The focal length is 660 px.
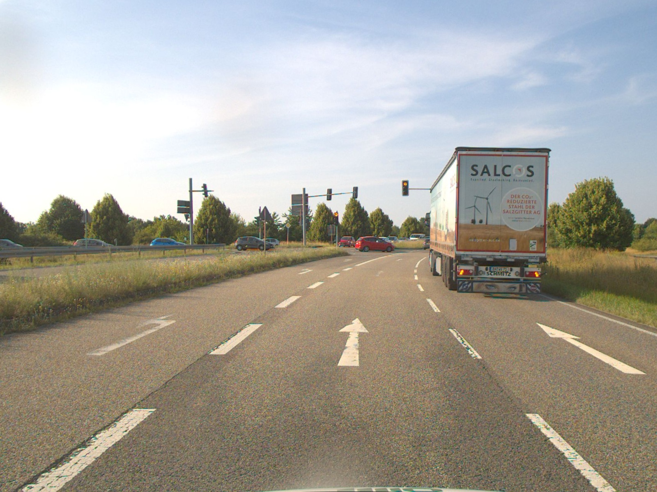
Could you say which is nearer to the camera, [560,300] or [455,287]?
[560,300]

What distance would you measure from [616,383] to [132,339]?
6.77 metres

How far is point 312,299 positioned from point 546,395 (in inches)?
411

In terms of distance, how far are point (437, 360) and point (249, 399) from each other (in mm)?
3065

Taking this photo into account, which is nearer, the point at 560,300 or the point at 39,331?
the point at 39,331

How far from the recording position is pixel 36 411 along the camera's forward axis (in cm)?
598

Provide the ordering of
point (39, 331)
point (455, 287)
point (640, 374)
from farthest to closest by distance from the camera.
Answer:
point (455, 287), point (39, 331), point (640, 374)

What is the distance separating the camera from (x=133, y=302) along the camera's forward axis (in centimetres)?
1566

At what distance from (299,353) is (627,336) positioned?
5.83 m

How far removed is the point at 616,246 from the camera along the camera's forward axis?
5908cm

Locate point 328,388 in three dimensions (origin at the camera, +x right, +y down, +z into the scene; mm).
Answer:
(2, 1427, 6980)

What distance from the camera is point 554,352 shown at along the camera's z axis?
946 centimetres

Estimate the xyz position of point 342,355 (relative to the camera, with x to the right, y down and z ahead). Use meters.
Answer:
(0.19, 1.39, 8.84)

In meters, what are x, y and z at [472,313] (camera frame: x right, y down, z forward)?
(3.10, 1.39, 14.14)

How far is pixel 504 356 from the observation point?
8.98 m

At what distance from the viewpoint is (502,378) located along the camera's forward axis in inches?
290

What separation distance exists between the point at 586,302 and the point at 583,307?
0.85m

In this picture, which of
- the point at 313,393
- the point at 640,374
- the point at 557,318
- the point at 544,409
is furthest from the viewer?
the point at 557,318

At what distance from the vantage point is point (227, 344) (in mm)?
9796

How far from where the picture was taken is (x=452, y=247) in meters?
19.3

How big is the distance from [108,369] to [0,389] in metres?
1.25

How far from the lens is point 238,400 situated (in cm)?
649

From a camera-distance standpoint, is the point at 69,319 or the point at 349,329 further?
the point at 69,319
